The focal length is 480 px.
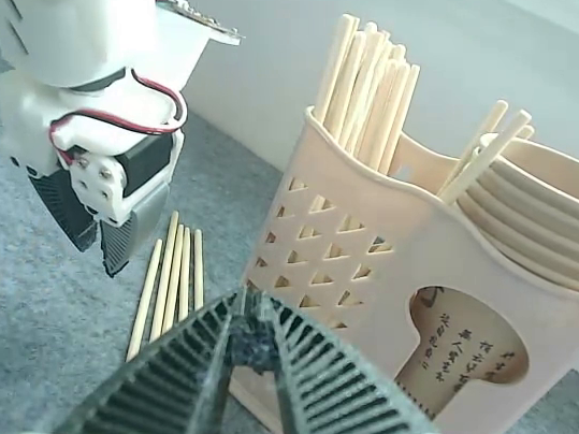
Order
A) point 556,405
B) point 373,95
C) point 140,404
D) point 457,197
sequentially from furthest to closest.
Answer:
point 556,405 → point 373,95 → point 457,197 → point 140,404

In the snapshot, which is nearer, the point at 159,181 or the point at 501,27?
the point at 159,181

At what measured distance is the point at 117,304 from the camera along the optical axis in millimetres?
290

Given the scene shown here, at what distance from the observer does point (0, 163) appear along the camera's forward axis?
35.6 centimetres

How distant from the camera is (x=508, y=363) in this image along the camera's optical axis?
191mm

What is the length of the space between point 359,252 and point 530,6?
0.295 m

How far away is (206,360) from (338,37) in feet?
0.505

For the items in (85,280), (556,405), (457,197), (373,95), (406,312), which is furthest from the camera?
(556,405)

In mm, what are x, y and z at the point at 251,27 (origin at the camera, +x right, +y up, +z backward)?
(-41, 207, -526)

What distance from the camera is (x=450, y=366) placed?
204 mm

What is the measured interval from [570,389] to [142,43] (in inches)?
16.87

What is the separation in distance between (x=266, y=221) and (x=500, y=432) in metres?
0.134

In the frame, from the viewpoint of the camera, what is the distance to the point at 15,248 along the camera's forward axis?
0.294 meters

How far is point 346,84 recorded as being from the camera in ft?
0.695

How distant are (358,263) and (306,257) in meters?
0.026

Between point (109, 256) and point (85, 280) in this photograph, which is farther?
point (85, 280)

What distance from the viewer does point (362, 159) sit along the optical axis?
24.6 centimetres

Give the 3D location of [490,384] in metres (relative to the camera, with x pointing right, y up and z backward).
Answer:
(0.079, -0.066, -0.194)

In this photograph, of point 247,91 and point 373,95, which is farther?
point 247,91

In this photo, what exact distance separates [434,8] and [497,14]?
5.4 centimetres

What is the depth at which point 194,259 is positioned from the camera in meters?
0.354

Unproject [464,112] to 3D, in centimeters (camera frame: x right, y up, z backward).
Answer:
(15.7, 9.4, -43.5)

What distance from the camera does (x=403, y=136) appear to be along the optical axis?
25.4 centimetres
